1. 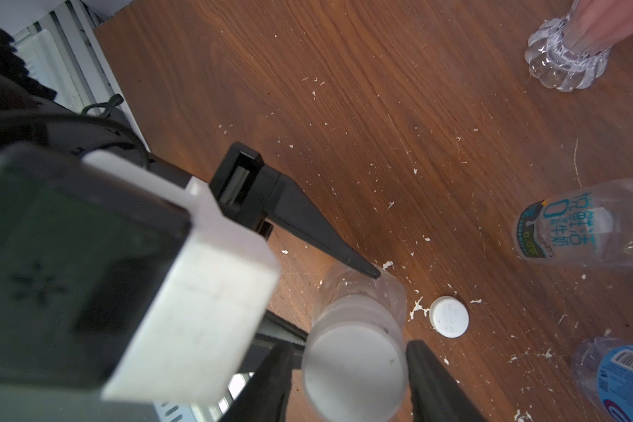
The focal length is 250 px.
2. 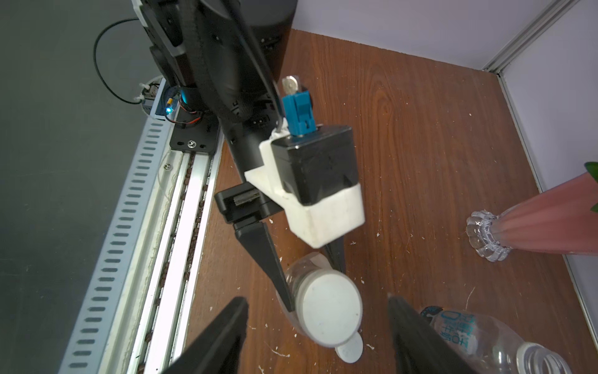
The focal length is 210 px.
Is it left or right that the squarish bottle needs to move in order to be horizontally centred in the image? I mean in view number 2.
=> Left
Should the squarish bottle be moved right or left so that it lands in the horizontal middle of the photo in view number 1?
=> Left
